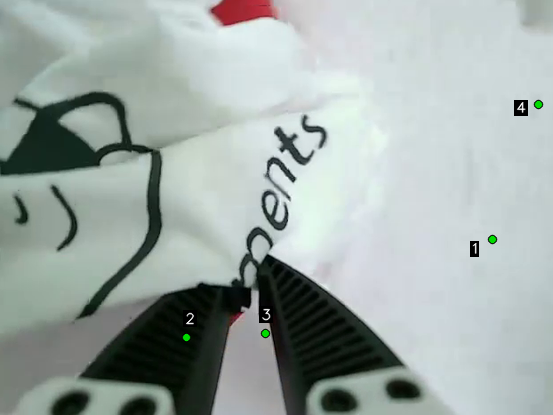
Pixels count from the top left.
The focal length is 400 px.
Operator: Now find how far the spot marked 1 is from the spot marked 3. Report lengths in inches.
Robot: 5.5
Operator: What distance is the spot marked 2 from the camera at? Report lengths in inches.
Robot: 4.3
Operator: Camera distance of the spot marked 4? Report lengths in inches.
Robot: 7.8
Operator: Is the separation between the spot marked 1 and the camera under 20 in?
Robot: Yes
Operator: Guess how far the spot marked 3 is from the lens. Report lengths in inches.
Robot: 9.6
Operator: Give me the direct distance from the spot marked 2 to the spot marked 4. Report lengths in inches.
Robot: 7.8
